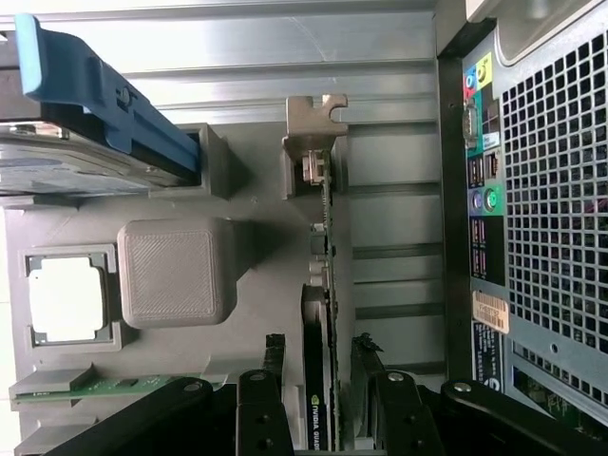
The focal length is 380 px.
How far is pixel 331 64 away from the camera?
241 mm

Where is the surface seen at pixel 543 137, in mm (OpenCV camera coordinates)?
(105, -41, 161)

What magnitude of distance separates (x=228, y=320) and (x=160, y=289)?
14.7 centimetres

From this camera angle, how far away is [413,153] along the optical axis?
0.243 metres

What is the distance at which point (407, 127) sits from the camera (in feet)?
0.796

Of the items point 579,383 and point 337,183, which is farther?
point 337,183

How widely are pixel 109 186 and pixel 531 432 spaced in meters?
0.195

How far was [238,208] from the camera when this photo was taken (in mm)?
237

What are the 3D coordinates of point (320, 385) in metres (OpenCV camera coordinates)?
(0.008, 0.068, 0.165)

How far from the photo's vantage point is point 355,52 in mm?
241

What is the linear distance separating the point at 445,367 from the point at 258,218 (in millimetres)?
155

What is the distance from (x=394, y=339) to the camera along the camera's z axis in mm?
246

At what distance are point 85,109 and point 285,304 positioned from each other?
171 millimetres

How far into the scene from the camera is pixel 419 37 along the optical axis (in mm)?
240

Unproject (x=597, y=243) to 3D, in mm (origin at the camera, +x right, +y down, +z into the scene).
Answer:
(105, 4, 132)

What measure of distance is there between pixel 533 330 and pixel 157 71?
259 mm

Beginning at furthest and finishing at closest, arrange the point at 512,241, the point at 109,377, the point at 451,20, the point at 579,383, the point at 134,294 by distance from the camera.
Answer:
1. the point at 109,377
2. the point at 451,20
3. the point at 512,241
4. the point at 579,383
5. the point at 134,294

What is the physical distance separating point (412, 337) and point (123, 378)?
18.7 centimetres

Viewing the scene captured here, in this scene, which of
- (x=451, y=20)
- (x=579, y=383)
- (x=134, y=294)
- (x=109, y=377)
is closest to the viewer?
(x=134, y=294)

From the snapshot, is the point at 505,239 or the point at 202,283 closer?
the point at 202,283

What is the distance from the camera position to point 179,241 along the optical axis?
0.097 metres

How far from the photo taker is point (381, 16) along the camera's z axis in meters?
0.240

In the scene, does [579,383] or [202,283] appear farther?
[579,383]
